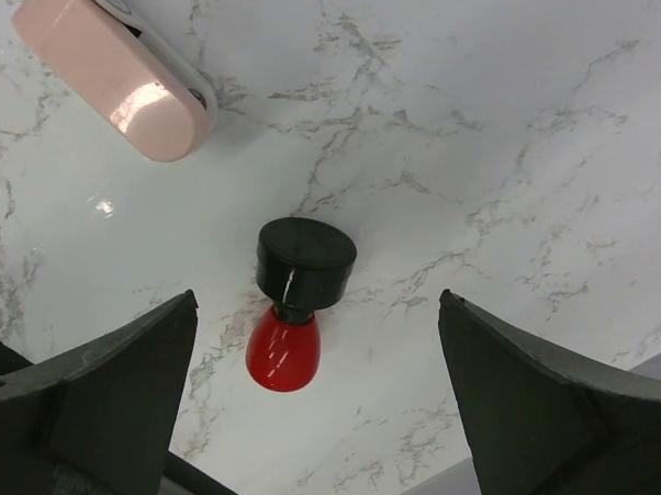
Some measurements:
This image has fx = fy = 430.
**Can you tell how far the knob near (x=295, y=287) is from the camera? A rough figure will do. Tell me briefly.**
0.17 m from the camera.

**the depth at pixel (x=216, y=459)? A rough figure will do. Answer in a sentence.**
That's 0.26 m.

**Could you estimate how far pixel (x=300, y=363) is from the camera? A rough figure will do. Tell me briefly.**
Looks like 0.19 m.

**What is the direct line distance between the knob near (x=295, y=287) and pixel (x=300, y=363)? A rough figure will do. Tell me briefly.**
Somewhere around 0.04 m.

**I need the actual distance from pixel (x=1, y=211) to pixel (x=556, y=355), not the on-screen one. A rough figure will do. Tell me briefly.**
0.21 m or so.

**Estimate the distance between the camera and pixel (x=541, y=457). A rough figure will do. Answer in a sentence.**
Its depth is about 0.08 m.

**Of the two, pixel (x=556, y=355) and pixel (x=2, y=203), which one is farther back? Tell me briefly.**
Looks like pixel (x=2, y=203).

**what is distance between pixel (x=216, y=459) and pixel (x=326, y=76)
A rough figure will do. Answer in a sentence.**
It comes to 0.23 m.

